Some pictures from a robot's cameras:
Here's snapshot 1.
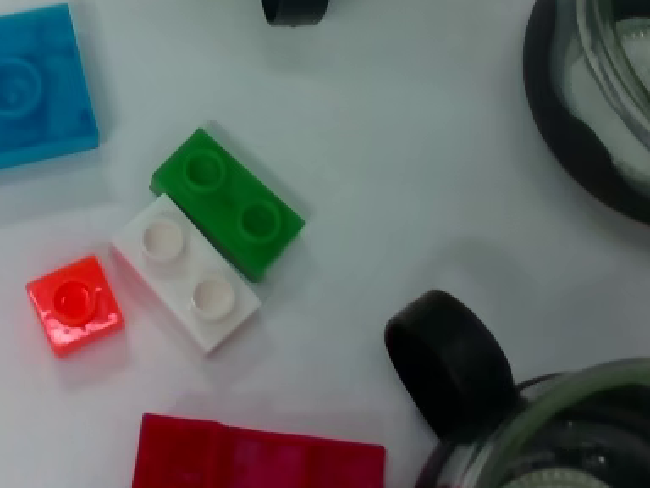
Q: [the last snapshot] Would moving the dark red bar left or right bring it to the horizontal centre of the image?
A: right
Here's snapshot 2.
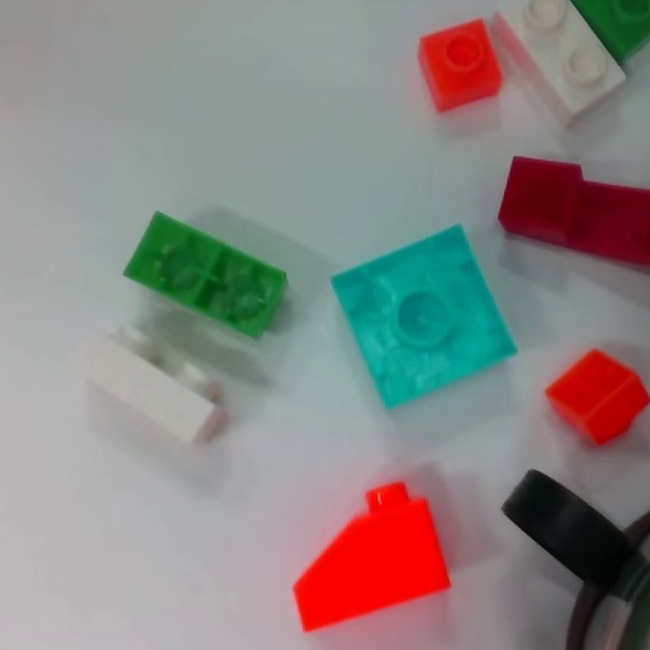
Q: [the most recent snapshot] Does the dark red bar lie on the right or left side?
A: right
